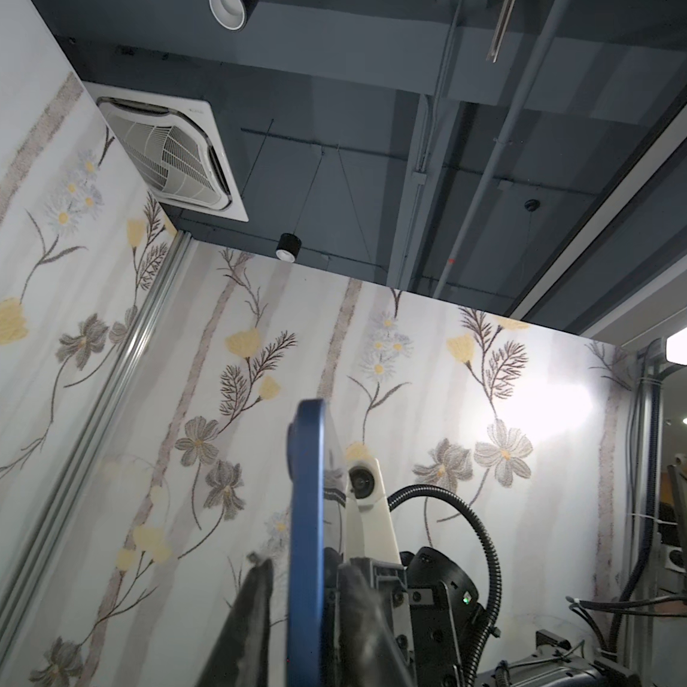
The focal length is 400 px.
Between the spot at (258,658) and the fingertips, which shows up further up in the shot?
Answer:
the fingertips
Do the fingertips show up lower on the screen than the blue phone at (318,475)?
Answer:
yes
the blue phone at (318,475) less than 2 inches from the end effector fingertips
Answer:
yes
